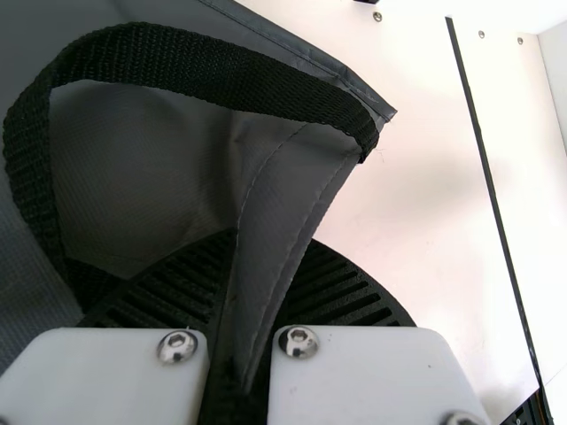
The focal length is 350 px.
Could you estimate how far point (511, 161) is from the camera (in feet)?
1.88

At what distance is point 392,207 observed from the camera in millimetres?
421

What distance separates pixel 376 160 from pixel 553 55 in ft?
1.80

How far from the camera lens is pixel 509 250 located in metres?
0.54

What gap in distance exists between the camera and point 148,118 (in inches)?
8.49

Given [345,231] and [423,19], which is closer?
[345,231]

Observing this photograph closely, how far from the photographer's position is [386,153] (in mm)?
428

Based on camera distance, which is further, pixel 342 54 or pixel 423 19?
pixel 423 19

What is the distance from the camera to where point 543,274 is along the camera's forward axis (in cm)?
57.7

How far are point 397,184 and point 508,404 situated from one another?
1.181 ft

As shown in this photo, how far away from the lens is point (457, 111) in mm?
514

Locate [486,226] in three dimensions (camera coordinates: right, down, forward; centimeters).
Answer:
(30.4, 2.9, 51.3)

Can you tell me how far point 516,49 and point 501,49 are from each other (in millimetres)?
55

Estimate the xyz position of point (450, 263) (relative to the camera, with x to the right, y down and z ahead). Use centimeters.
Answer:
(22.4, 7.6, 46.0)

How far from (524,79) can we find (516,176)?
0.20m

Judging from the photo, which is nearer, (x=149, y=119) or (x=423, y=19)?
(x=149, y=119)

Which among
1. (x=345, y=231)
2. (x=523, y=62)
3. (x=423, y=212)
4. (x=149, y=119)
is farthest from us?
(x=523, y=62)

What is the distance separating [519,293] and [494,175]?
0.19m

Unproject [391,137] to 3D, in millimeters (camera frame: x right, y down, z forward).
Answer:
(136, -88, 435)

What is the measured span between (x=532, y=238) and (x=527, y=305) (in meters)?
0.11

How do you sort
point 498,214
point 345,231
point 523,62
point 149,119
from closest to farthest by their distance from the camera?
point 149,119 → point 345,231 → point 498,214 → point 523,62

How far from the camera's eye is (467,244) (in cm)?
48.4

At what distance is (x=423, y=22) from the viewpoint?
501 millimetres
